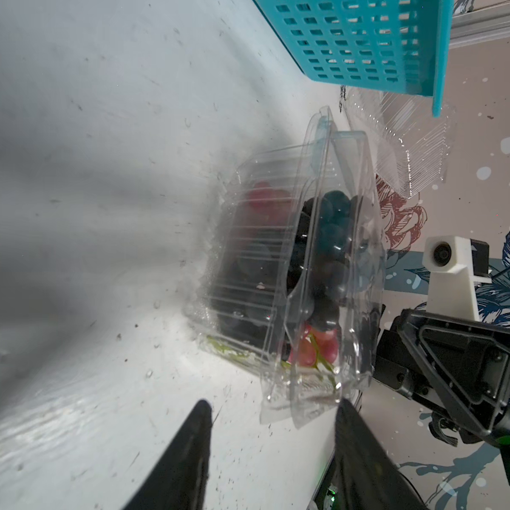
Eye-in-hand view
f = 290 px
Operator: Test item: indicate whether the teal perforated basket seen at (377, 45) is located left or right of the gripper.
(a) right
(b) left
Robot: (a)
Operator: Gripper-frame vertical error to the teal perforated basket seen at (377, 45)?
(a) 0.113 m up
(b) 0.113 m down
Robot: (a)
